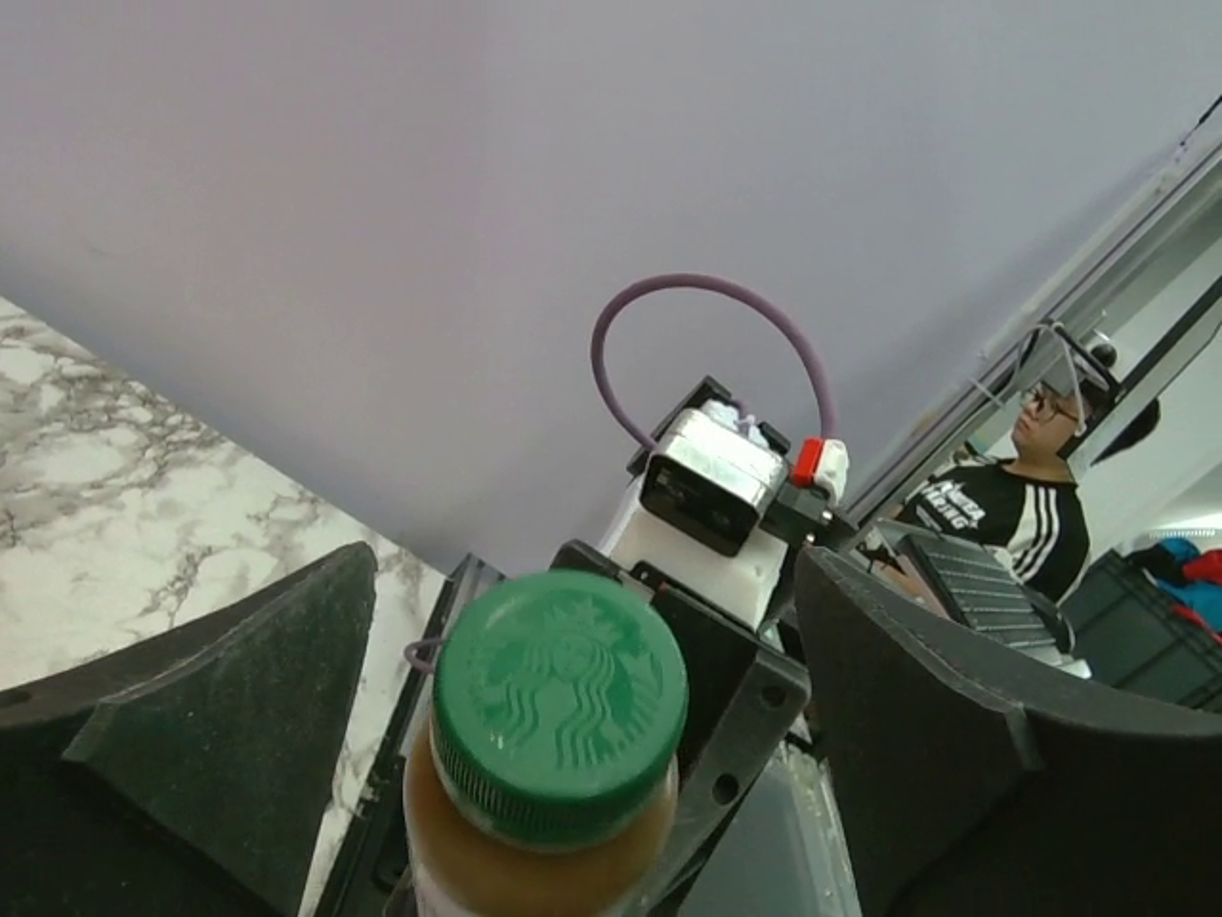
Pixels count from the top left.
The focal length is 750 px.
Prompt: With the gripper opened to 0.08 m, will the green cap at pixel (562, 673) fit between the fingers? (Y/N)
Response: Y.

